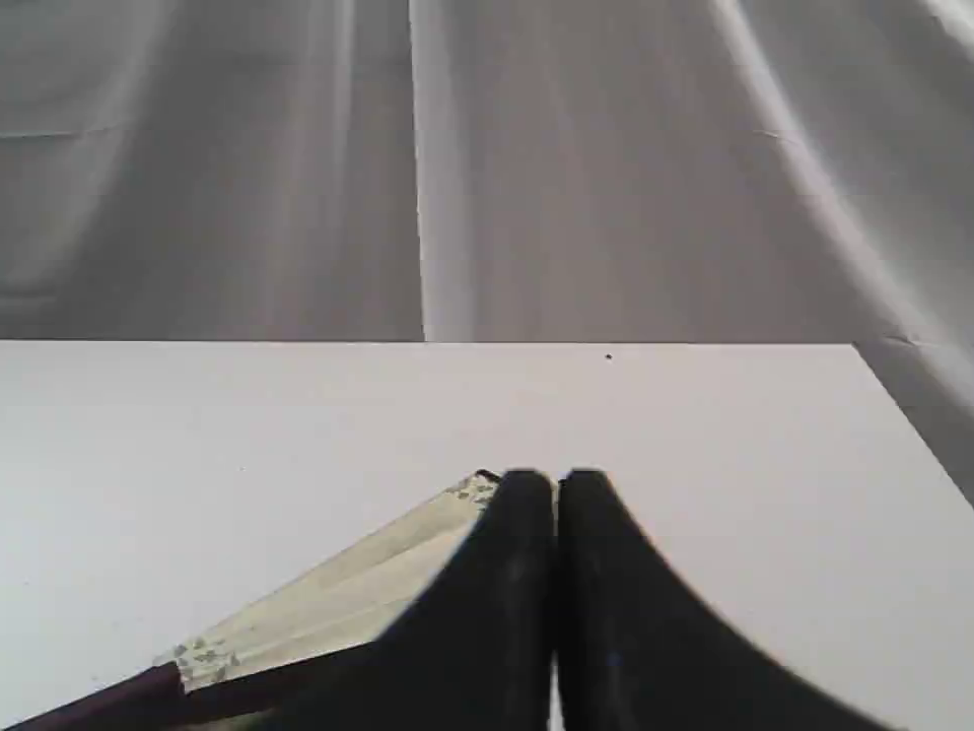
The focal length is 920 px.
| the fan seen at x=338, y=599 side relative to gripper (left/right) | Left |
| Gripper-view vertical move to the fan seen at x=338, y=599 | Down |
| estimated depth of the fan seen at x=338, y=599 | 43 centimeters |
